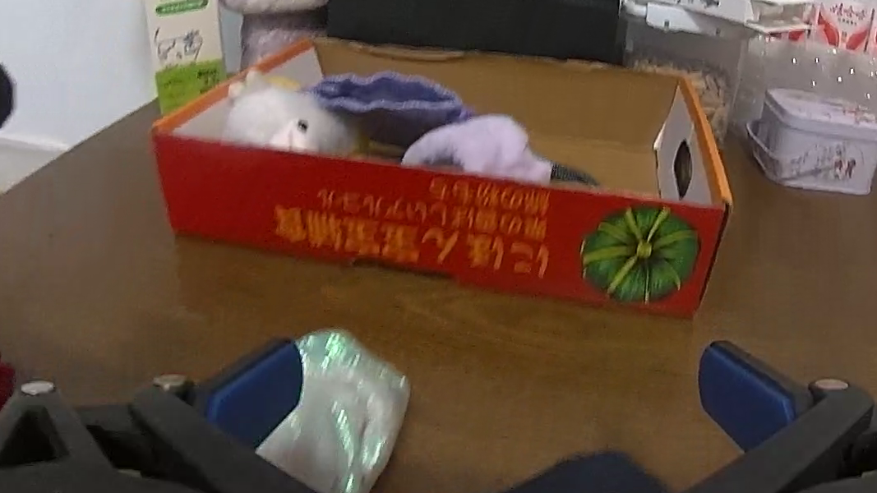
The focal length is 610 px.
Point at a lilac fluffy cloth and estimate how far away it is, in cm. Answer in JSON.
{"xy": [394, 107], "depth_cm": 33.7}
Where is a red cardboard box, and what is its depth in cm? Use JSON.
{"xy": [635, 240], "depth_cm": 29.8}
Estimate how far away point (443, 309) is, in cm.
31.4
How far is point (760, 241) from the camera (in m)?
0.395
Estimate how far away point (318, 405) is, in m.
0.187
